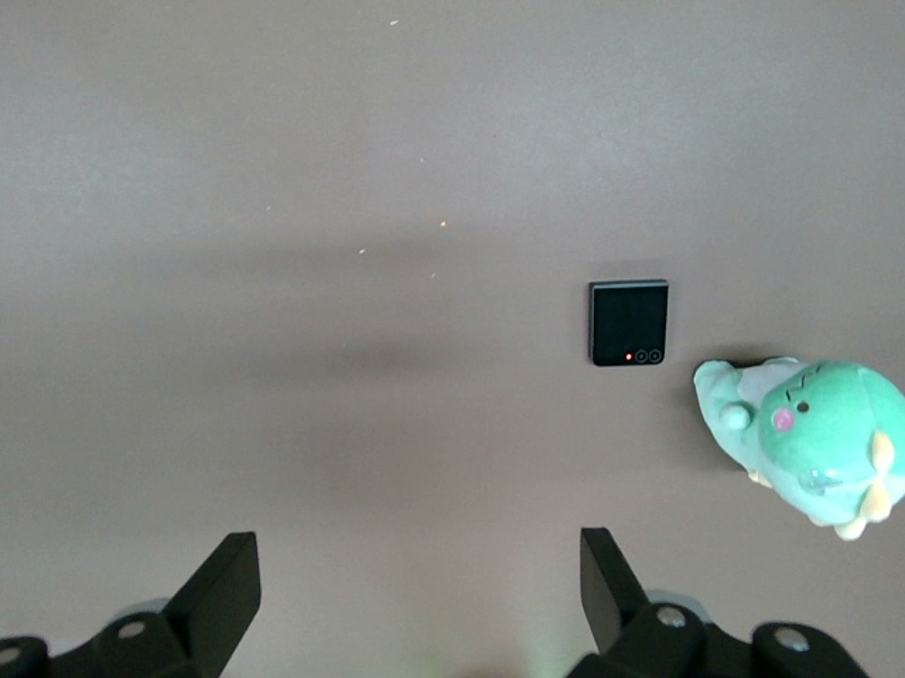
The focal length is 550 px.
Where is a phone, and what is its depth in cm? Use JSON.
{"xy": [629, 322], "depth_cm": 52.7}
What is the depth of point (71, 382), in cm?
58.5
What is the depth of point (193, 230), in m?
0.534
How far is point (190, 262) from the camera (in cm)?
54.3
